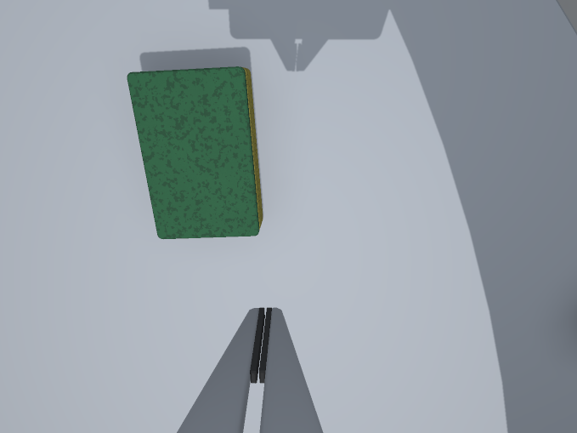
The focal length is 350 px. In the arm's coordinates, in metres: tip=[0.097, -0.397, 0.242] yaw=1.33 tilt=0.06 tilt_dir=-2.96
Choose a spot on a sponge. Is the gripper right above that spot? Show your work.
Sponge: pixel (199, 150)
Where the gripper would land: (289, 175)
Offset right in the picture: about -0.057 m
Offset up in the picture: about 0.024 m
Picture right, in the arm's axes = (cos(yaw), sin(yaw)) = (cos(1.33), sin(1.33)) = (0.238, 0.971)
Picture up, in the arm's axes = (-sin(yaw), cos(yaw)) = (-0.971, 0.238)
Move = offset right * picture right + offset up * picture up = -0.057 * (0.238, 0.971) + 0.024 * (-0.971, 0.238) = (-0.037, -0.050) m
Goal = tip + move = (0.097, -0.397) + (-0.037, -0.050) = (0.060, -0.447) m
Distance to move = sqrt((-0.037)^2 + (-0.050)^2) = 0.062 m
Lined up (within 0.02 m)? 0.062 >= 0.02, so no
